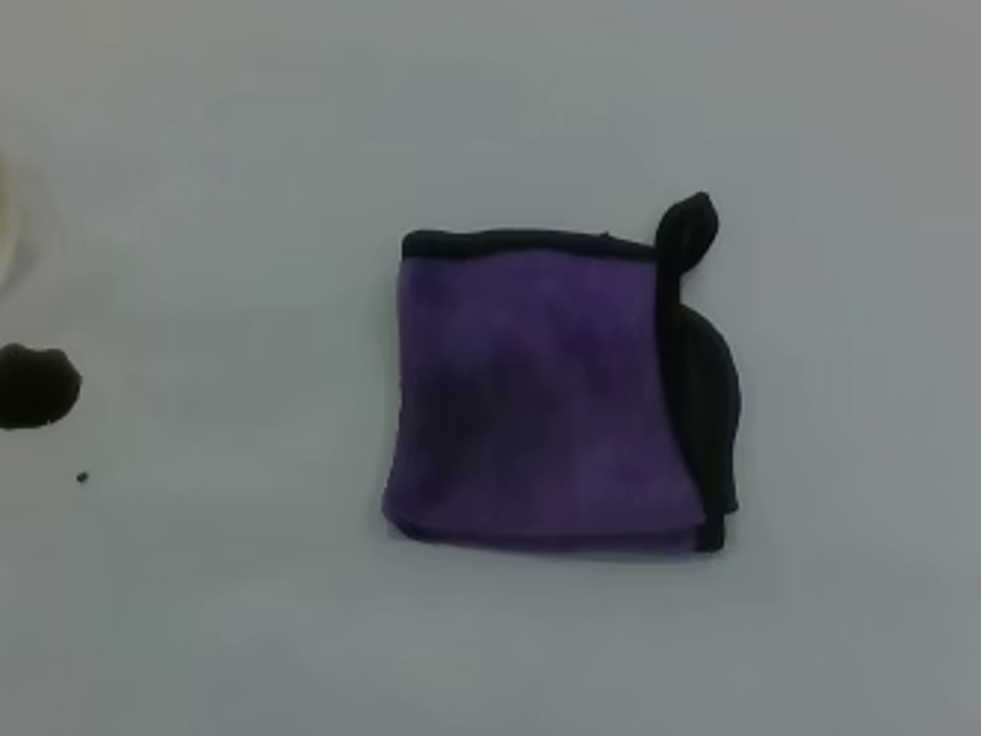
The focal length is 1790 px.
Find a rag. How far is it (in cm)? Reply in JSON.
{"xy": [551, 394], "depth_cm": 58.5}
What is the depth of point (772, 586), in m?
0.55
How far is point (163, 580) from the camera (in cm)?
56.5
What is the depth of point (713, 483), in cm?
56.5
